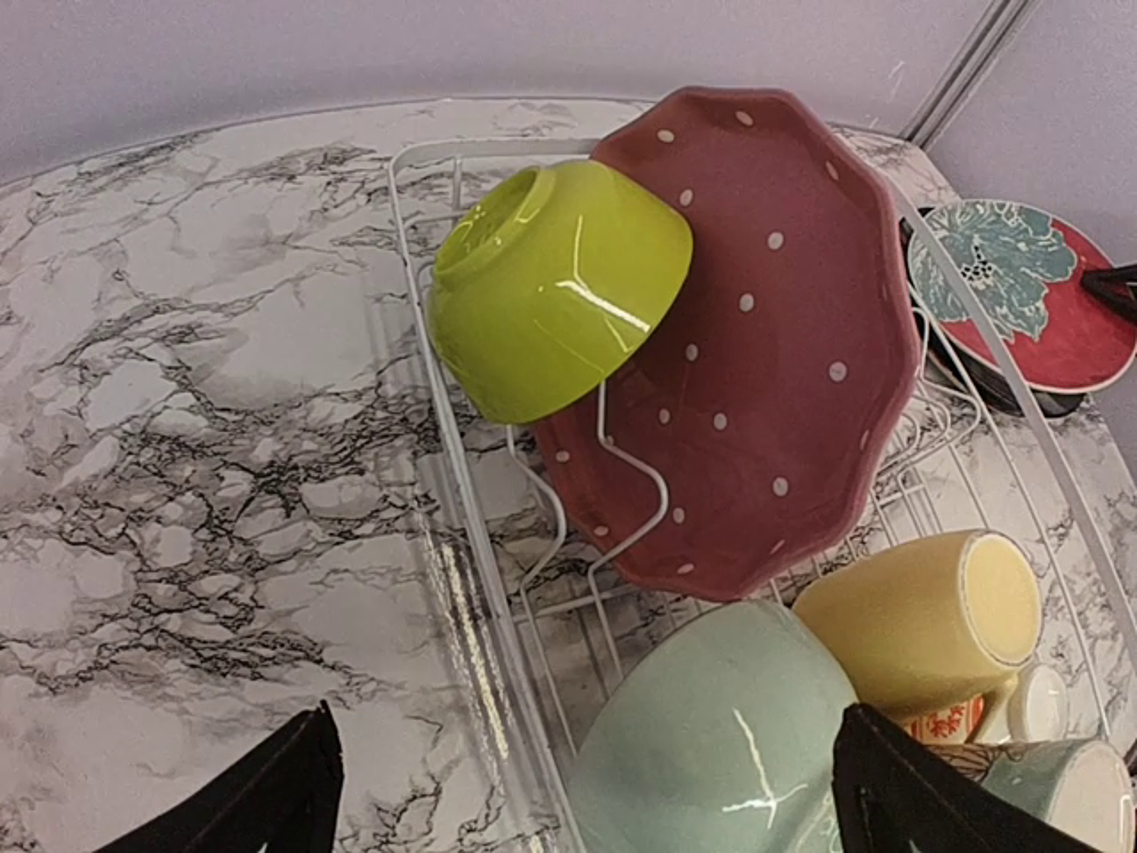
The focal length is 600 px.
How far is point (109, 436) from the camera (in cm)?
25.4
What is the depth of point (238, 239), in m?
0.329
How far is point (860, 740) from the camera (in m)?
0.083
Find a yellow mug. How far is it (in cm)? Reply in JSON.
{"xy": [930, 622], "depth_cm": 19.0}
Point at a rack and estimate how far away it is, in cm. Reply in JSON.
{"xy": [574, 626], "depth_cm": 27.2}
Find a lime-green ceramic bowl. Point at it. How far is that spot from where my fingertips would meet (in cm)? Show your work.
Where the fingertips would meet: pixel (585, 750), depth ≈ 9.3 cm
Lime-green ceramic bowl: pixel (562, 271), depth ≈ 19.0 cm
Forward = object depth - fingertip depth = 19.0 - 9.3 = 9.7 cm
Right of the fingertips ≈ -0.7 cm
Down from the fingertips ≈ -10.7 cm
Total distance = √(forward² + right² + down²) = √(9.7² + (-0.7)² + (-10.7)²) = 14.5 cm
